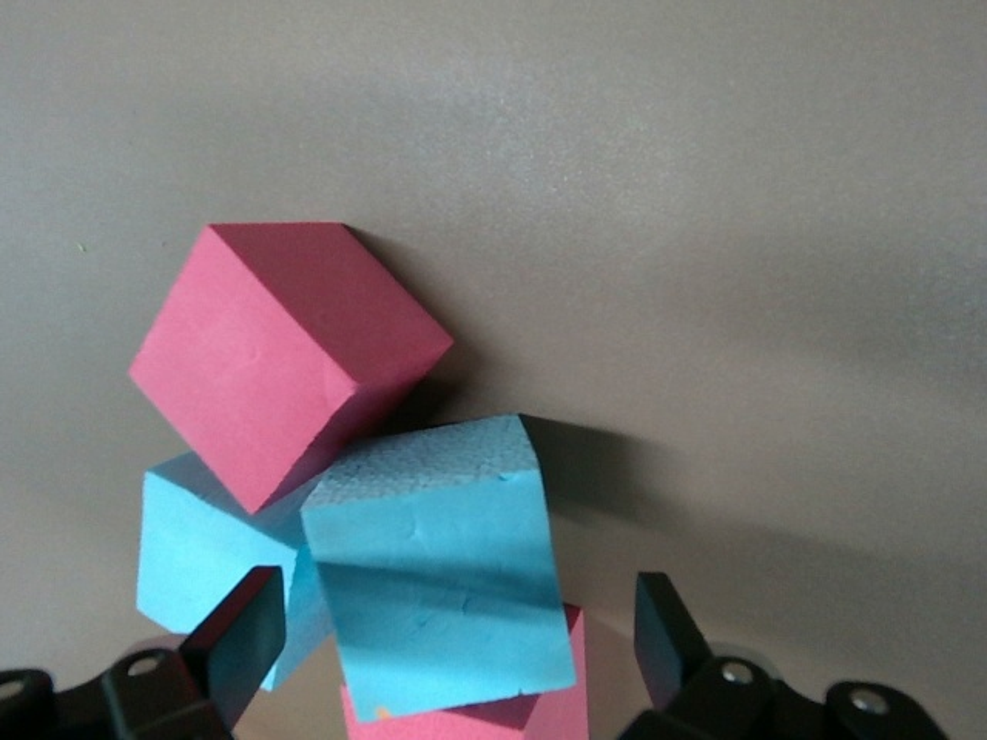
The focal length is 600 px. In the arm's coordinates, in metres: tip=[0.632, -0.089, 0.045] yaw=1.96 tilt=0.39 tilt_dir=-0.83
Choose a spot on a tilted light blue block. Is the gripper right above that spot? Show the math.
Tilted light blue block: at (440, 565)
Spot straight below the gripper: (460, 602)
Offset right in the picture: about 0.001 m
Offset up in the picture: about 0.018 m
Picture right, in the arm's axes = (cos(yaw), sin(yaw)) = (cos(1.96), sin(1.96)) = (-0.379, 0.925)
Picture up, in the arm's axes = (-sin(yaw), cos(yaw)) = (-0.925, -0.379)
Move = offset right * picture right + offset up * picture up = 0.001 * (-0.379, 0.925) + 0.018 * (-0.925, -0.379) = (-0.017, -0.006) m
Target = tip + move = (0.632, -0.089) + (-0.017, -0.006) = (0.615, -0.095) m
Length of the move = sqrt((-0.017)^2 + (-0.006)^2) = 0.018 m
Lined up (within 0.02 m)? 0.018 < 0.02, so yes
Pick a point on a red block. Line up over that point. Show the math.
Red block: at (540, 716)
Spot straight below the gripper: (460, 602)
Offset right in the picture: about 0.021 m
Offset up in the picture: about -0.037 m
Picture right, in the arm's axes = (cos(yaw), sin(yaw)) = (cos(1.96), sin(1.96)) = (-0.379, 0.925)
Picture up, in the arm's axes = (-sin(yaw), cos(yaw)) = (-0.925, -0.379)
Move = offset right * picture right + offset up * picture up = 0.021 * (-0.379, 0.925) + (-0.037) * (-0.925, -0.379) = (0.026, 0.033) m
Target = tip + move = (0.632, -0.089) + (0.026, 0.033) = (0.658, -0.056) m
Length of the move = sqrt(0.026^2 + 0.033^2) = 0.042 m
Lined up before moving (within 0.02 m)? 0.042 >= 0.02, so no
